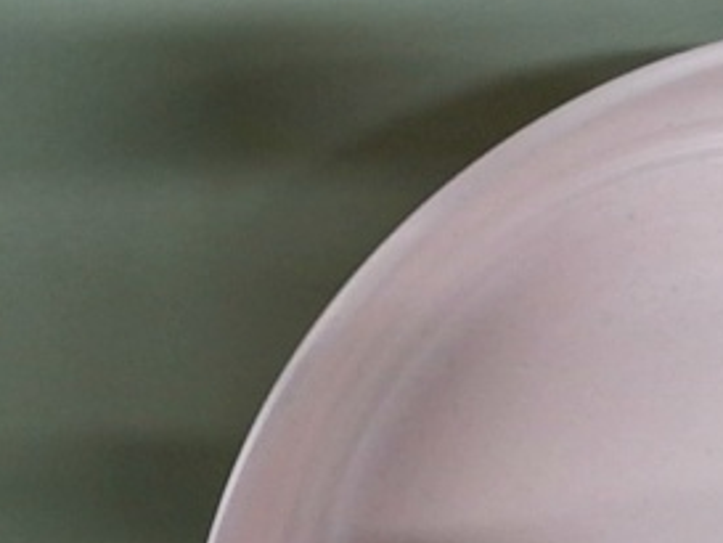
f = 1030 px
**Question:** Straight-line distance, the surface at [260, 295] to the pink plate at [674, 486]? Use inches. Roughly is fine.
**Answer:** Around 4 inches.

**Question:** Determine whether the surface at [507, 170] is positioned farther from the camera than the surface at [671, 451].
**Answer:** no

**Question:** Give the 3D distance separating the surface at [387, 319] and the surface at [266, 218]. Use inches. Roughly is fine.
**Answer:** Estimated: 2 inches.

**Question:** Estimate the real-world distance between the surface at [613, 168] and the surface at [1, 70]. Use inches. Roughly is fine.
**Answer:** About 5 inches, straight-line.

**Question:** What's the 3D distance the surface at [671, 451] to the surface at [507, 170]? Use inches. Roughly is fine.
**Answer:** That's roughly 3 inches.

**Question:** Determine whether the pink plate at [674, 486] is positioned farther from the camera than the surface at [613, 168].
**Answer:** yes

**Question:** Out of the surface at [1, 70] and the surface at [387, 319], which one is the farther away?
**Answer:** The surface at [1, 70] lies farther out.

